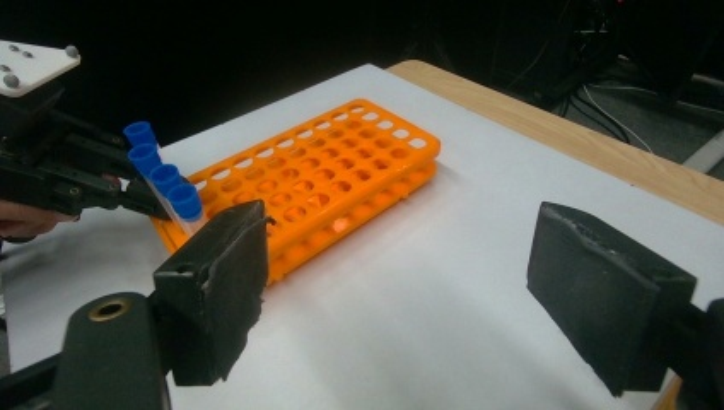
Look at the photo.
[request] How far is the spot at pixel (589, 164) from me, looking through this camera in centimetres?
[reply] around 41.1 cm
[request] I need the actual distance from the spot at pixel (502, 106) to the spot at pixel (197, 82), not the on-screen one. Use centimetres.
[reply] around 85.7 cm
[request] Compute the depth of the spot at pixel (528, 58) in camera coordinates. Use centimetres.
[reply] around 139.8 cm
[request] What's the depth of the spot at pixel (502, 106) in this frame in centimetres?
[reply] around 50.8 cm
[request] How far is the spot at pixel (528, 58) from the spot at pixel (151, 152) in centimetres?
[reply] around 148.9 cm
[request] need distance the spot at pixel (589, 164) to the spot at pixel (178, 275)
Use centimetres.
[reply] around 45.4 cm
